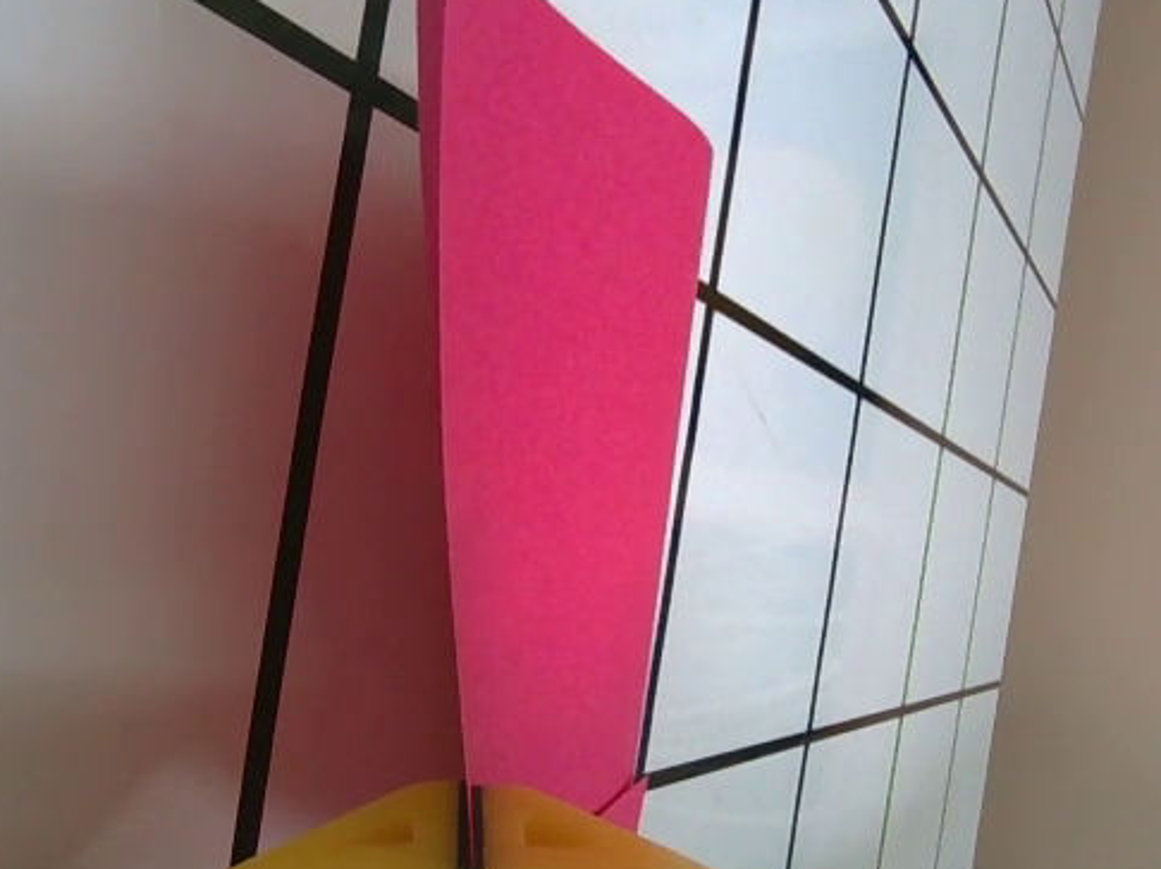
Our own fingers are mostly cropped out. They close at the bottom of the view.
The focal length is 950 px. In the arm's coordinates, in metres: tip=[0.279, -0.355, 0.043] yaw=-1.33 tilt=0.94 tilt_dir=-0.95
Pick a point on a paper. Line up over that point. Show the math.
Paper: pixel (564, 173)
Going straight down, the gripper lands at: (255, 746)
Offset right in the picture ≈ 0.046 m
Offset up in the picture ≈ 0.071 m
Picture right, in the arm's axes = (cos(yaw), sin(yaw)) = (cos(-1.33), sin(-1.33)) = (0.238, -0.971)
Picture up, in the arm's axes = (-sin(yaw), cos(yaw)) = (0.971, 0.238)
Move = offset right × picture right + offset up × picture up = 0.046 × (0.238, -0.971) + 0.071 × (0.971, 0.238) = (0.080, -0.028) m
New position = tip + move = (0.279, -0.355) + (0.080, -0.028) = (0.359, -0.383) m
Length of the move = √(0.080² + (-0.028)²) = 0.085 m
Lined up already (within 0.02 m)? 0.085 ≥ 0.02, so no
